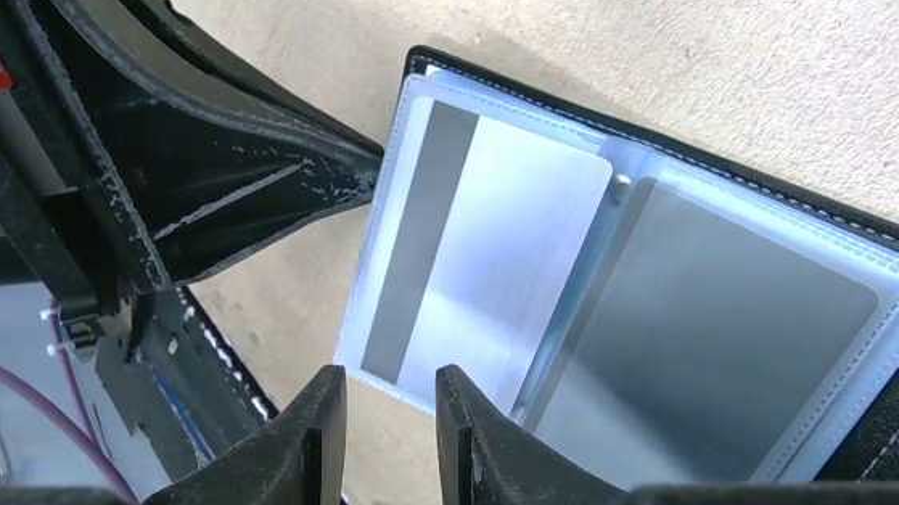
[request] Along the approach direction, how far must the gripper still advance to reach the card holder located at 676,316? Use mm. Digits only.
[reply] 9
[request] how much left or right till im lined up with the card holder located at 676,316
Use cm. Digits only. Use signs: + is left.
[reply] -6.6
